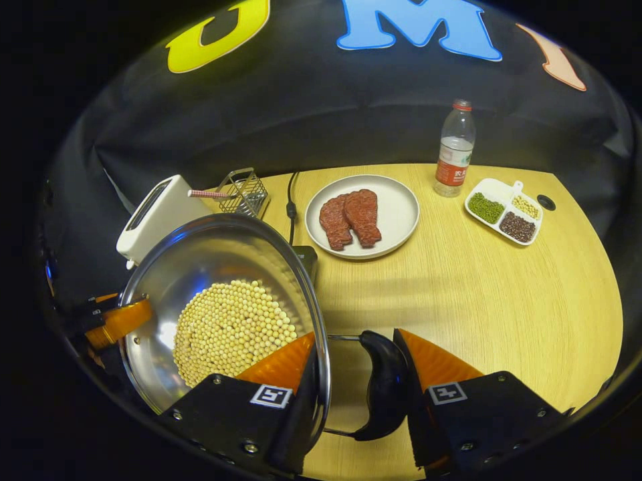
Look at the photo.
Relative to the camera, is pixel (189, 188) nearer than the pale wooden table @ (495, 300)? No
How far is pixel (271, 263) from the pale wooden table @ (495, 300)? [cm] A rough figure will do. I'd say 30 centimeters.
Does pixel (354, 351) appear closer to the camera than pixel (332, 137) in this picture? Yes
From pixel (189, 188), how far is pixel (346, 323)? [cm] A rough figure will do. Estimated: 43 centimeters.
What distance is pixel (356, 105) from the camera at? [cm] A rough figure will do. That's 37 centimeters.
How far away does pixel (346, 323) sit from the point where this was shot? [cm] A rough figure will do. It's about 28 centimeters away.
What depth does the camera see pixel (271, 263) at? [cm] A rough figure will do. 18 centimeters or so.
